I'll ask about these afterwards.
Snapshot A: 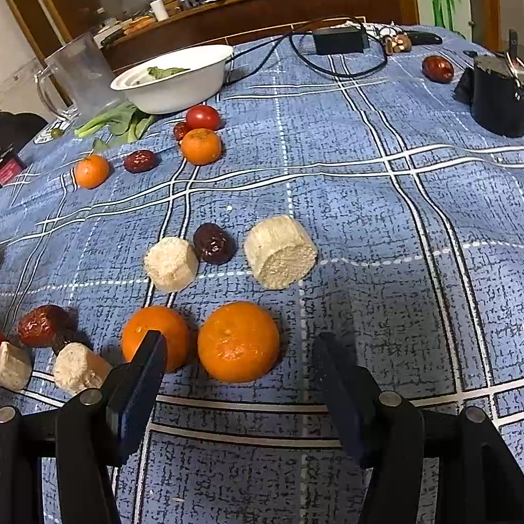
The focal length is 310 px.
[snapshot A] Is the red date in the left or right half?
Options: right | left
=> left
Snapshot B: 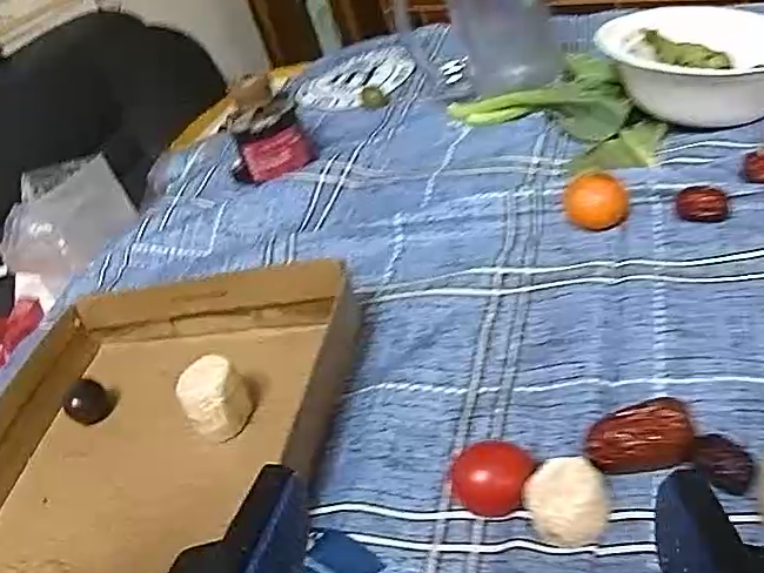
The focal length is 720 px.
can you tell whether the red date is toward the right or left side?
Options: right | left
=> right
